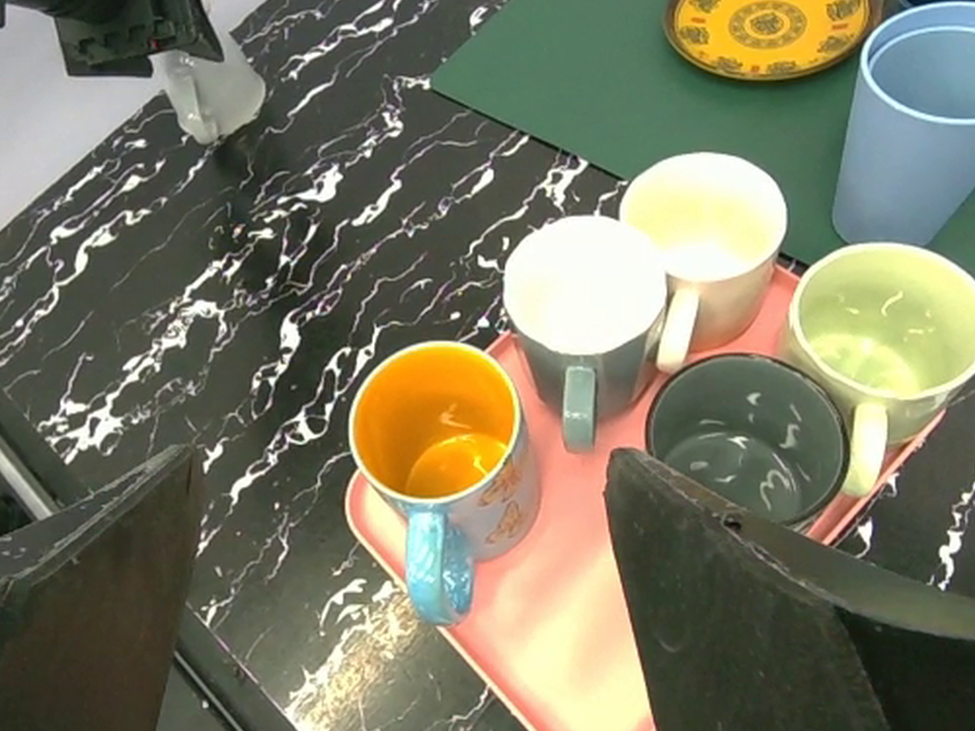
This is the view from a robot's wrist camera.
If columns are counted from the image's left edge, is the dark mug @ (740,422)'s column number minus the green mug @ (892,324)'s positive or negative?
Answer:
Negative.
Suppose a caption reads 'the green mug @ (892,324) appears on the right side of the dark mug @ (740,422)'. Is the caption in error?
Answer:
No.
